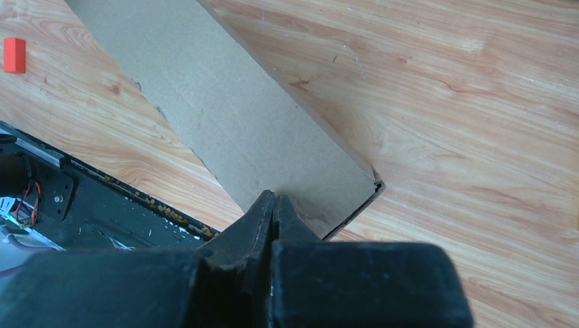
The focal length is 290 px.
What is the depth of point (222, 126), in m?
0.16
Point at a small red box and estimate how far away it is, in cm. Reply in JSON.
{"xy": [15, 44], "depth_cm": 43.4}
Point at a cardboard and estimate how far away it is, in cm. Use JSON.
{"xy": [266, 145], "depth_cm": 15.4}
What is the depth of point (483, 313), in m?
0.29
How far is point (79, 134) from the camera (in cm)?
42.2
